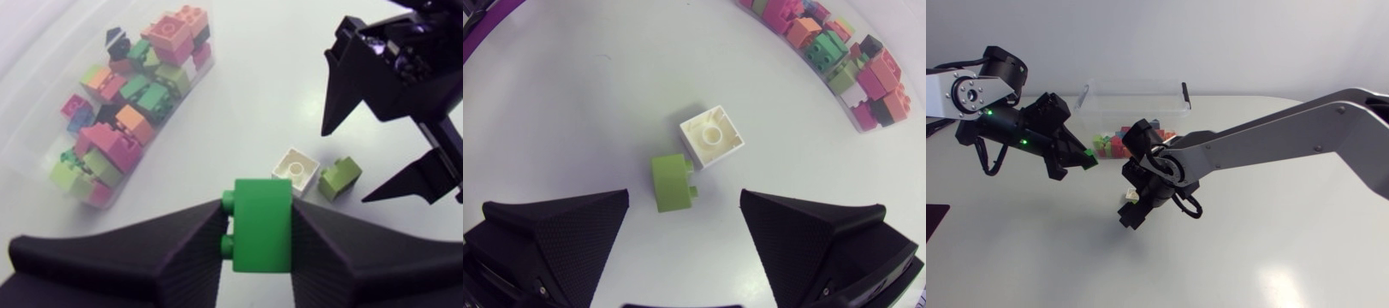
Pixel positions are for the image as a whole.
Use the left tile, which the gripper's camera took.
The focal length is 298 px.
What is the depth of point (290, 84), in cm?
33.8
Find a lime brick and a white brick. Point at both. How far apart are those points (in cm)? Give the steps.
Lime brick: at (342, 178), depth ≈ 24.0 cm
White brick: at (295, 169), depth ≈ 26.0 cm
Offset in the image plane ≈ 3.8 cm
Depth offset = 26.0 - 24.0 = 2.0 cm
Distance = √(offset in the image plane² + depth offset²) = √(3.8² + 2.0²) = 4.3 cm
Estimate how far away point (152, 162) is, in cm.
29.6
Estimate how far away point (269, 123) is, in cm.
31.1
